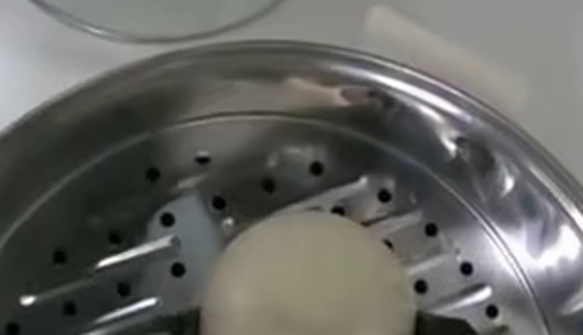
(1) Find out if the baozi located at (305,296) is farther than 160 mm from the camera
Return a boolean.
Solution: true
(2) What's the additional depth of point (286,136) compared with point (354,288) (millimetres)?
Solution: 77
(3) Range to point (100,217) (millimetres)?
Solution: 277
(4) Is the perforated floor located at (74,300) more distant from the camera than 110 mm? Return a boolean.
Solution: true
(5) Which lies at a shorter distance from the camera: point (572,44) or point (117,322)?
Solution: point (117,322)
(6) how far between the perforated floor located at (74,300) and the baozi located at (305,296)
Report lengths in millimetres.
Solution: 113
